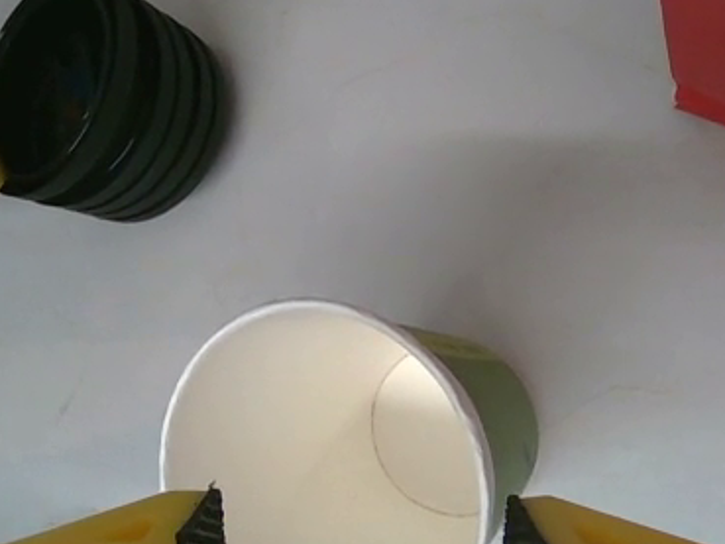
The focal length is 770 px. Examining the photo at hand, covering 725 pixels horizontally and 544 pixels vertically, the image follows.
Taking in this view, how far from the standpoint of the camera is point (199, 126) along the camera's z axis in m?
0.300

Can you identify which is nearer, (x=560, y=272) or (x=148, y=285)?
(x=560, y=272)

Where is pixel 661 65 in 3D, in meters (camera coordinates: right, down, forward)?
(0.100, -0.069, 0.256)

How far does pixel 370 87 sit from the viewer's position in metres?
0.303

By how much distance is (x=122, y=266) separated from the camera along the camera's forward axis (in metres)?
0.353

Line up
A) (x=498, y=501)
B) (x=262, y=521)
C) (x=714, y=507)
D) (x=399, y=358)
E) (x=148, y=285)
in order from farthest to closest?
(x=148, y=285) → (x=399, y=358) → (x=714, y=507) → (x=262, y=521) → (x=498, y=501)

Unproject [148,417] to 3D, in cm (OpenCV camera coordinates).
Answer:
(-9.5, 6.4, 34.2)

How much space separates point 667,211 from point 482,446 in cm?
12.8

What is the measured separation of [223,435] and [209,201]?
0.476 ft

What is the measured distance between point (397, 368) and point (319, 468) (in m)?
0.053

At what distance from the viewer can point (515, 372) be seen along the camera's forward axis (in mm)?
272

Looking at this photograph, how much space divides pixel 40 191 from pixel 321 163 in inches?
4.20

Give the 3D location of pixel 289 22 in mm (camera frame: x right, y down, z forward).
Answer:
(-31, -105, 322)

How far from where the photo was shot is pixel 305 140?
0.315m

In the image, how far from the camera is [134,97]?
274mm

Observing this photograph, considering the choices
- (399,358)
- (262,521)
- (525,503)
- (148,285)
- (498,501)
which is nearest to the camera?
(525,503)

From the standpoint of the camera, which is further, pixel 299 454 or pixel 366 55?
pixel 366 55

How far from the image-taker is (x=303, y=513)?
23.4 cm

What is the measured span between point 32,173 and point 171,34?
7.4 centimetres

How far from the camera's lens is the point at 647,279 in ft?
0.836

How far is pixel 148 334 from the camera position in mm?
345

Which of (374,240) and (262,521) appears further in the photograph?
(374,240)

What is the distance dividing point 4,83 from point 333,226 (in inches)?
5.55
